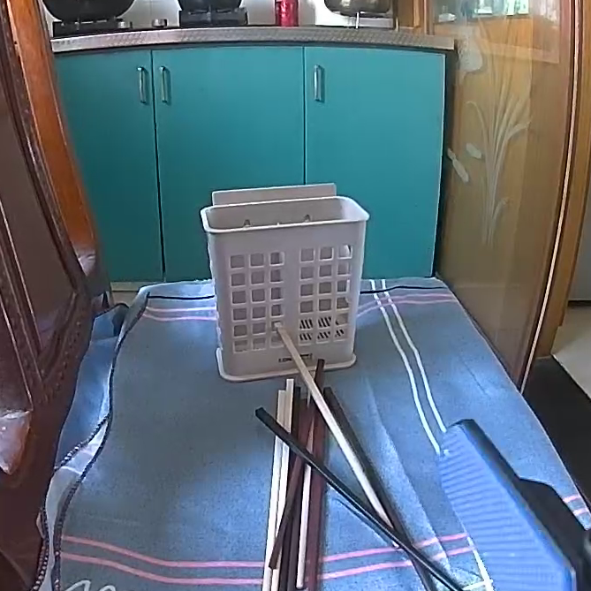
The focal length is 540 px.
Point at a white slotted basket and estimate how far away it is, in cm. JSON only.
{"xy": [284, 249], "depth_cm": 46.5}
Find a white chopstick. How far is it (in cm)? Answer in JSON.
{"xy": [284, 332], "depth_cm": 49.8}
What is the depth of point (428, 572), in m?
0.286
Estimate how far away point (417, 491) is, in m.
0.355
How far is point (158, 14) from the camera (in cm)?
178.0
